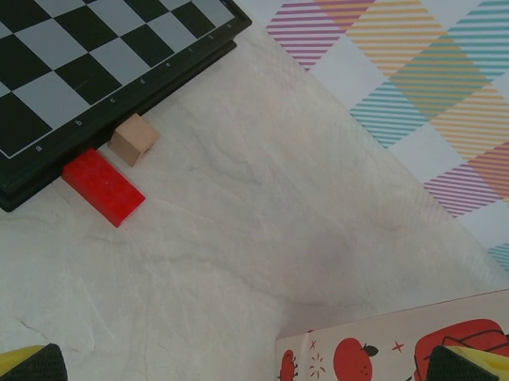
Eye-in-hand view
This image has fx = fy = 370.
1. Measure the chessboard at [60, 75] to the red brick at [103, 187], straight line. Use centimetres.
approx 10 centimetres
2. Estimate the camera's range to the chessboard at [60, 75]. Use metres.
Roughly 0.30 metres from the viewpoint.
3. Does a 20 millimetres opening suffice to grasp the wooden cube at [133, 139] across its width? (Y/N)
N
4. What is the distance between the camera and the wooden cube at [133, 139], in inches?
The depth is 13 inches.
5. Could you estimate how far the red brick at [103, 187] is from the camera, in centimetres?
Maybe 31 centimetres.
